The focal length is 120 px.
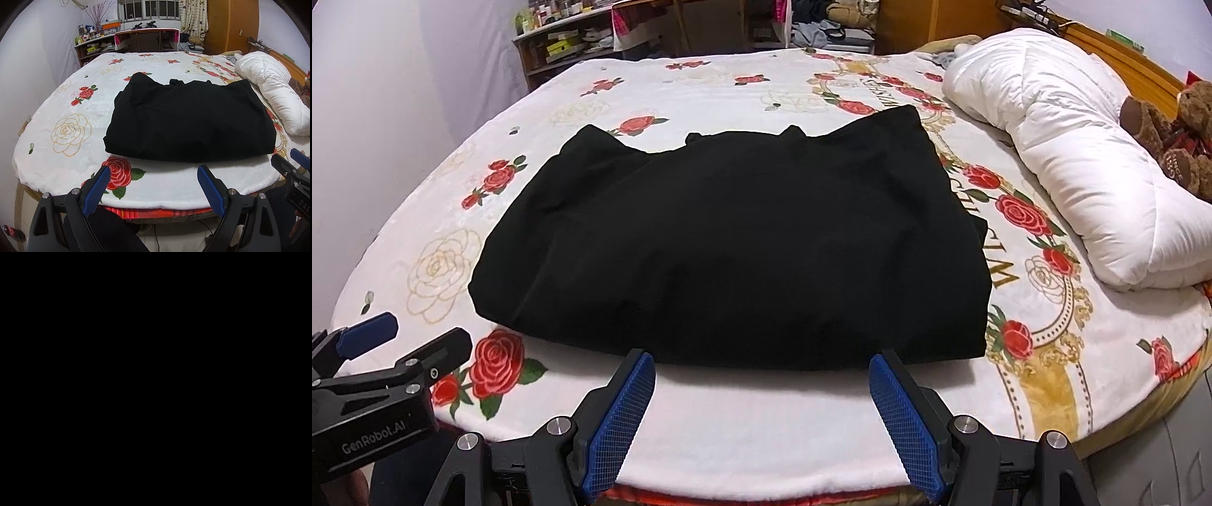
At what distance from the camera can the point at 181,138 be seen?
0.825ft

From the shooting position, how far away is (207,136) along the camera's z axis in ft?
0.82

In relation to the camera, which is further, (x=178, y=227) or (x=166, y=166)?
(x=178, y=227)

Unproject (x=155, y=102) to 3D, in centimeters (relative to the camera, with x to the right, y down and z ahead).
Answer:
(0.7, -9.0, 34.2)

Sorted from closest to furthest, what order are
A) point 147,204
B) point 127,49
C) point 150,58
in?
point 147,204
point 150,58
point 127,49

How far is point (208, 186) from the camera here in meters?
0.09

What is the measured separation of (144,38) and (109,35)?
55.2 centimetres

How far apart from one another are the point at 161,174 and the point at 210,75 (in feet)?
2.52

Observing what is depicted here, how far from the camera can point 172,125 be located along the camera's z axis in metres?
0.27

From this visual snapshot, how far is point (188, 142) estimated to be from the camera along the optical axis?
251 mm

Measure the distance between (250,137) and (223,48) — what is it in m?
1.57

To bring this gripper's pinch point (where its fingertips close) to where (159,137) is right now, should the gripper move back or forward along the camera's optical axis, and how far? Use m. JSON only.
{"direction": "forward", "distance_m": 0.128}

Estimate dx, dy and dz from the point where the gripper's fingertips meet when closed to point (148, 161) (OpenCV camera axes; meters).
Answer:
(-0.013, 0.040, 0.180)

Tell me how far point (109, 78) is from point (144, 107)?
49.8cm

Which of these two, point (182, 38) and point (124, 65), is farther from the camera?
point (182, 38)

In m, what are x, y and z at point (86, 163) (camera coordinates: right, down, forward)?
(-0.195, 0.088, 0.299)

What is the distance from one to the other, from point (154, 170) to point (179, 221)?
0.595 ft

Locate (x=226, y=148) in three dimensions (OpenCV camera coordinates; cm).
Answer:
(17.9, 3.7, 25.2)

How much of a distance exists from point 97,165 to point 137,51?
1.93 meters

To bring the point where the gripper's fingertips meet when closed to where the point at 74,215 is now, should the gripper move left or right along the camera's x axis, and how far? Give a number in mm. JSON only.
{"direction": "left", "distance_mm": 47}

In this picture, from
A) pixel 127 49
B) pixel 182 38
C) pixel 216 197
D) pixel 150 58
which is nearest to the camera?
pixel 216 197

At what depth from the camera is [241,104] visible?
0.31 metres

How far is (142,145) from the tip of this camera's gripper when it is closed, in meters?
0.13

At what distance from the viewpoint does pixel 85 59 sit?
1.52 m

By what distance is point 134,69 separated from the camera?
0.74 m

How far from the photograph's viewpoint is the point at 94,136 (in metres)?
0.36

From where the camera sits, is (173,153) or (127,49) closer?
(173,153)
